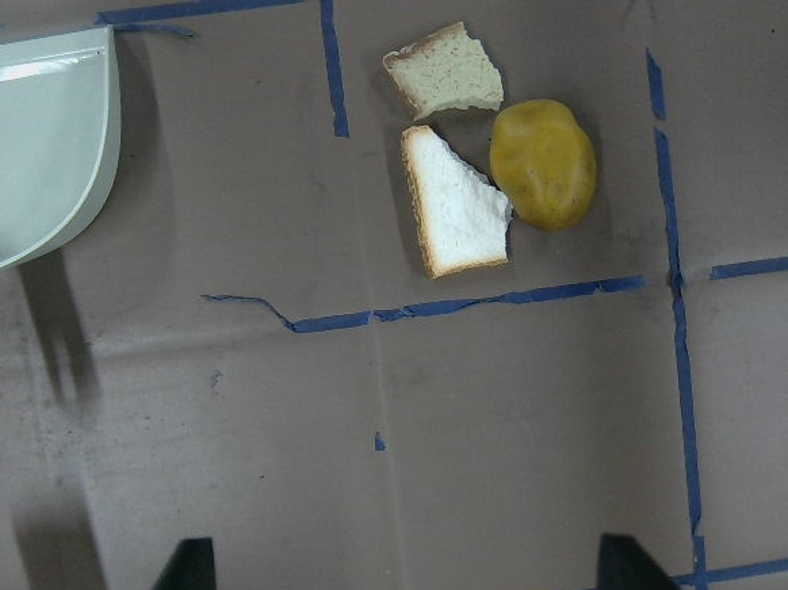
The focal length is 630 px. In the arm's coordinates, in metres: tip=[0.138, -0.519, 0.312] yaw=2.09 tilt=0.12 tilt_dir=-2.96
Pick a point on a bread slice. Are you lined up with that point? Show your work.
Bread slice: at (461, 213)
Going straight down, the gripper lands at: (359, 401)
Offset right in the image ≈ 0.076 m
Offset up in the image ≈ 0.136 m
Image right, in the arm's axes = (cos(yaw), sin(yaw)) = (cos(2.09), sin(2.09)) = (-0.496, 0.868)
Image up, in the arm's axes = (-sin(yaw), cos(yaw)) = (-0.868, -0.496)
Move = offset right * image right + offset up * image up = 0.076 * (-0.496, 0.868) + 0.136 * (-0.868, -0.496) = (-0.156, -0.001) m
New position = tip + move = (0.138, -0.519) + (-0.156, -0.001) = (-0.018, -0.520) m
Distance to move = sqrt((-0.156)^2 + (-0.001)^2) = 0.156 m
Lined up (within 0.02 m)? 0.156 >= 0.02, so no
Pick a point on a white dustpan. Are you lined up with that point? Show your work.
White dustpan: at (19, 115)
Going straight down, the gripper lands at: (359, 401)
Offset right in the image ≈ -0.239 m
Offset up in the image ≈ 0.213 m
Image right, in the arm's axes = (cos(yaw), sin(yaw)) = (cos(2.09), sin(2.09)) = (-0.496, 0.868)
Image up, in the arm's axes = (-sin(yaw), cos(yaw)) = (-0.868, -0.496)
Move = offset right * image right + offset up * image up = -0.239 * (-0.496, 0.868) + 0.213 * (-0.868, -0.496) = (-0.066, -0.313) m
New position = tip + move = (0.138, -0.519) + (-0.066, -0.313) = (0.072, -0.832) m
Distance to move = sqrt((-0.066)^2 + (-0.313)^2) = 0.320 m
Lined up (within 0.02 m)? 0.320 >= 0.02, so no
